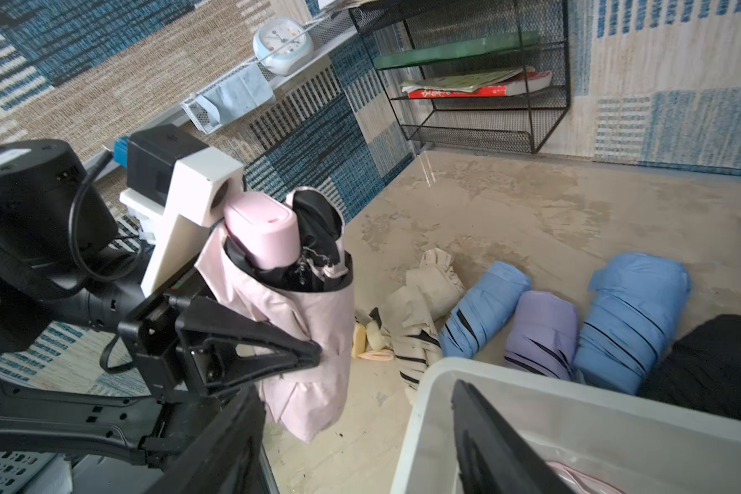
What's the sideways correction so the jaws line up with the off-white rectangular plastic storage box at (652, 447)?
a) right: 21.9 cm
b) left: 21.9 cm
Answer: a) right: 21.9 cm
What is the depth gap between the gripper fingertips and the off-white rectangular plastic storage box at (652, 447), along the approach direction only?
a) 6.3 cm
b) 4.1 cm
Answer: a) 6.3 cm
